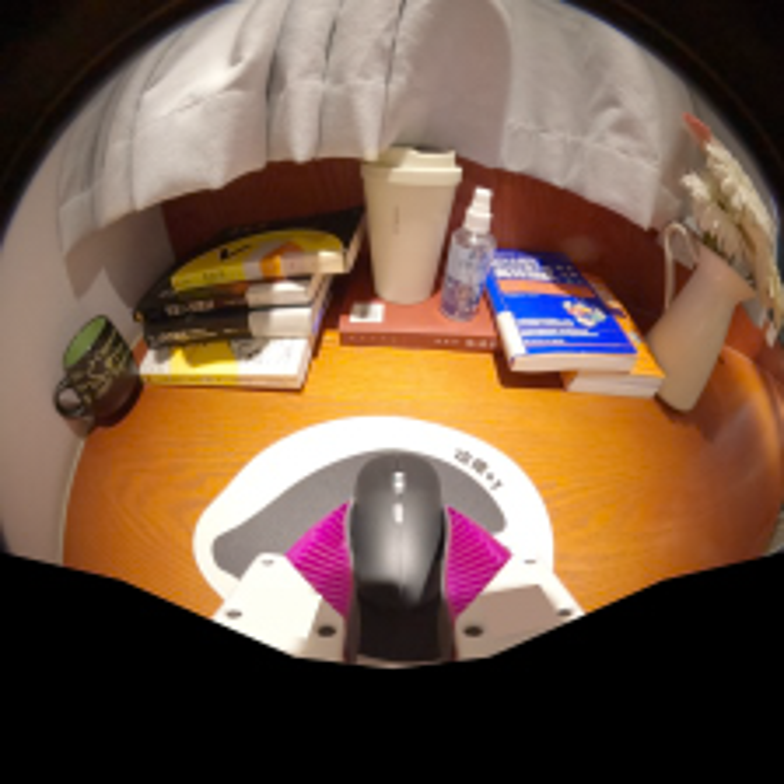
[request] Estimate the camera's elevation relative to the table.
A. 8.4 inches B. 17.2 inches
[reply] A. 8.4 inches
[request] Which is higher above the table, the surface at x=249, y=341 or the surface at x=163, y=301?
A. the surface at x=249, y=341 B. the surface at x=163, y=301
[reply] B. the surface at x=163, y=301
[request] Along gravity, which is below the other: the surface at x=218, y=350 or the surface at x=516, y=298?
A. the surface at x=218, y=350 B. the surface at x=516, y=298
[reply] A. the surface at x=218, y=350
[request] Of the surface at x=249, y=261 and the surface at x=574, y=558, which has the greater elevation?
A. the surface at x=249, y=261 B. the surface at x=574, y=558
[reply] A. the surface at x=249, y=261
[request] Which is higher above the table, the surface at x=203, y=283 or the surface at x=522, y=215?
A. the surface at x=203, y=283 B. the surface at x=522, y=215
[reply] B. the surface at x=522, y=215
